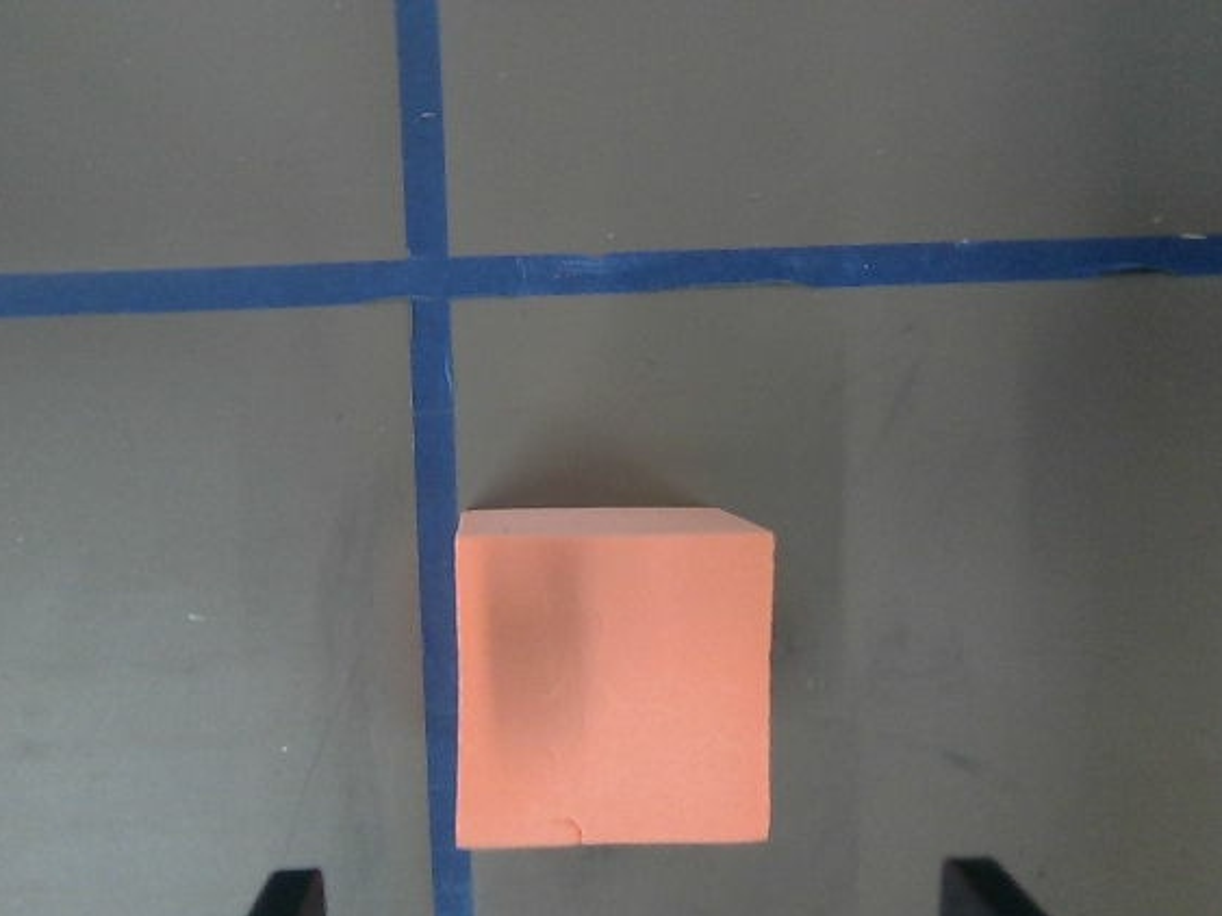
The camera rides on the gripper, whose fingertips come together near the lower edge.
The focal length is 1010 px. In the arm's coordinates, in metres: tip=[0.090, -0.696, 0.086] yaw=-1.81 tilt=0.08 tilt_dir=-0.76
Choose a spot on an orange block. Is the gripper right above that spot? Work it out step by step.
Orange block: pixel (613, 624)
Going straight down, the gripper lands at: (608, 818)
Gap right in the image ≈ 0.001 m
Gap up in the image ≈ 0.037 m
Image right, in the arm's axes = (cos(yaw), sin(yaw)) = (cos(-1.81), sin(-1.81)) = (-0.237, -0.972)
Image up, in the arm's axes = (-sin(yaw), cos(yaw)) = (0.972, -0.237)
Move = gap right · image right + gap up · image up = 0.001 · (-0.237, -0.972) + 0.037 · (0.972, -0.237) = (0.036, -0.010) m
New position = tip + move = (0.090, -0.696) + (0.036, -0.010) = (0.126, -0.706) m
Distance to move = √(0.036² + (-0.010)²) = 0.037 m
Lined up (within 0.02 m)? 0.037 ≥ 0.02, so no
